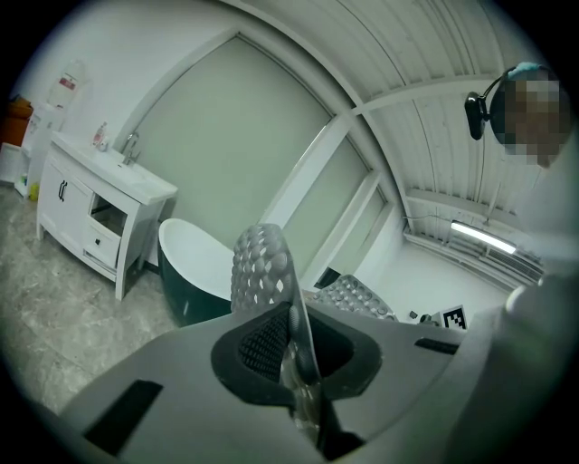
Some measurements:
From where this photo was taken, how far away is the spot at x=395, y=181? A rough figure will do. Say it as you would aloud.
two hundred five centimetres
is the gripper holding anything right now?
nothing that I can see
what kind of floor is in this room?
It's a grey, stone-look floor with a marbled pattern.
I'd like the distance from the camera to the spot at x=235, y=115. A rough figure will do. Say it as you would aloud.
one hundred centimetres
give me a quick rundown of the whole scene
Tilted fisheye view of a bright room with white walls and a white ribbed ceiling. There's a white vanity with a sink and faucet on the left, a bathtub next to it, and big frosted panels behind. The gripper with its textured grey fingers fills the foreground, and a person wearing a headset is at the upper right with their face blurred.
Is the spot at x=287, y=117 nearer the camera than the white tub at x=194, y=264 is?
no
